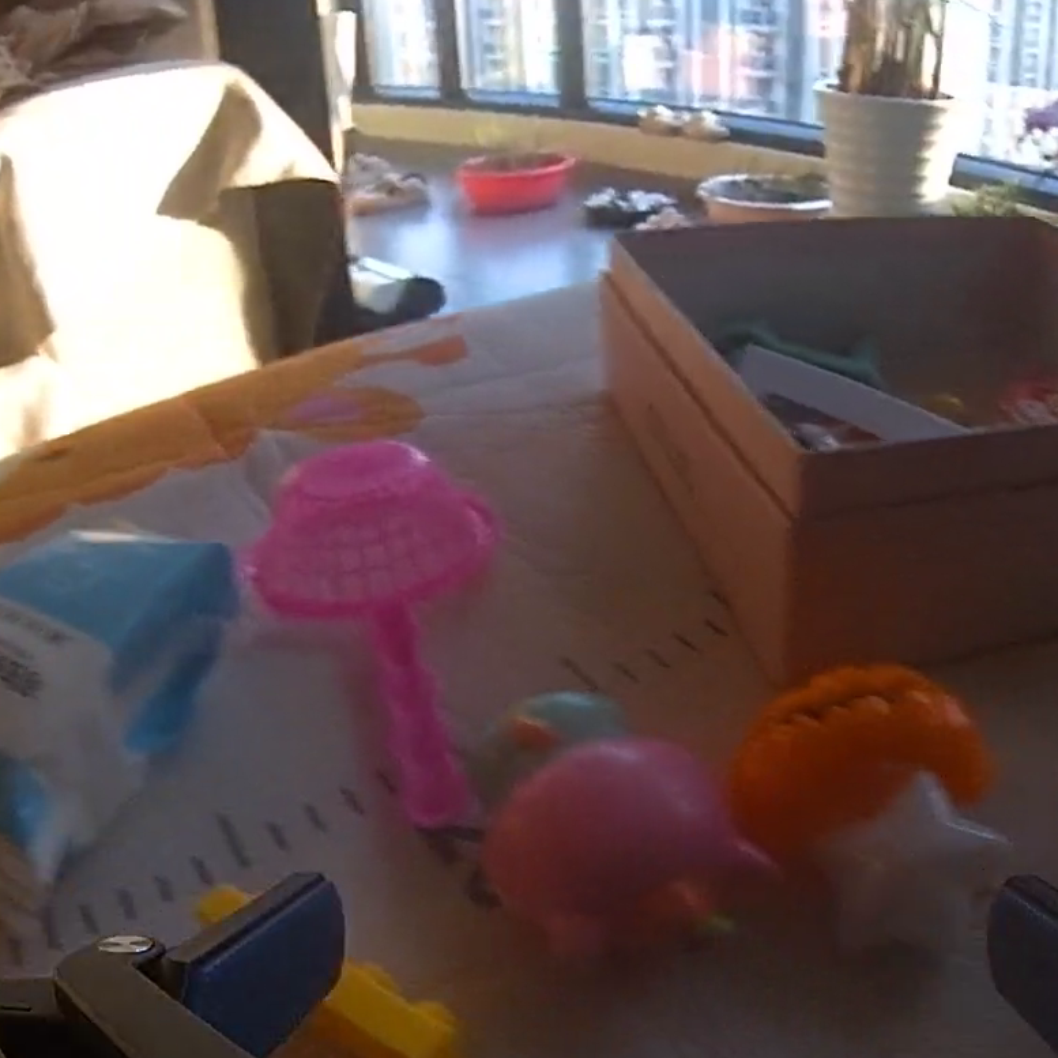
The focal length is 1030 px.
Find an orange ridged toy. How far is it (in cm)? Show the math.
Position in the image: (828, 755)
Opposite edges: (823, 675), (873, 817)
Span in pixels = √((873 - 823)² + (817 - 675)²) = 151 px
True span ≈ 3.2 cm
Depth = focal length · true span / span in pixels = 1030 · 3.2 / 151 = 21.8 cm
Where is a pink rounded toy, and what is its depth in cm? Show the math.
Position in the image: (616, 846)
Opposite edges: (523, 914), (717, 784)
Span in pixels = √((717 - 523)² + (914 - 784)²) = 234 px
True span ≈ 4.4 cm
Depth = focal length · true span / span in pixels = 1030 · 4.4 / 234 = 19.4 cm
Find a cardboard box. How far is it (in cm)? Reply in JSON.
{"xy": [926, 552], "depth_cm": 24.3}
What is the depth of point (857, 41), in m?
1.831
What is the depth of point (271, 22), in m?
1.137
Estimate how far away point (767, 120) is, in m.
2.553
